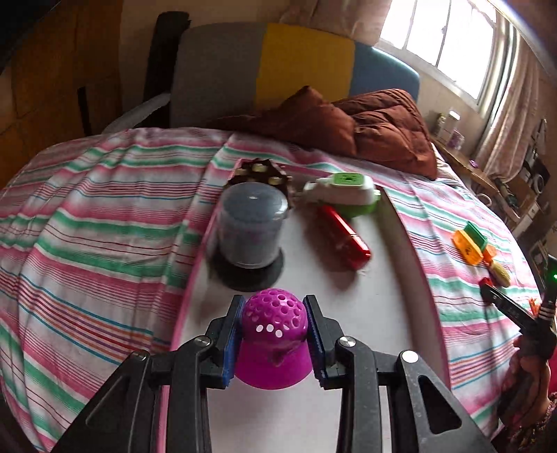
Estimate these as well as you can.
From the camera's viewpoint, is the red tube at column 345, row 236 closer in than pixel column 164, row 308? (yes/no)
No
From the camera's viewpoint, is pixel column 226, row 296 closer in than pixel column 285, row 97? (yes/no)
Yes
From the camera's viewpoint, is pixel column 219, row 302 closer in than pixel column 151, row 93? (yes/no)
Yes
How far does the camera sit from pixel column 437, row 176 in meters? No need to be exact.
0.45 m
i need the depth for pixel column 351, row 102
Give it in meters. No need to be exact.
0.52 m
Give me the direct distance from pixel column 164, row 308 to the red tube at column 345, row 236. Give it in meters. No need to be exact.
0.16 m
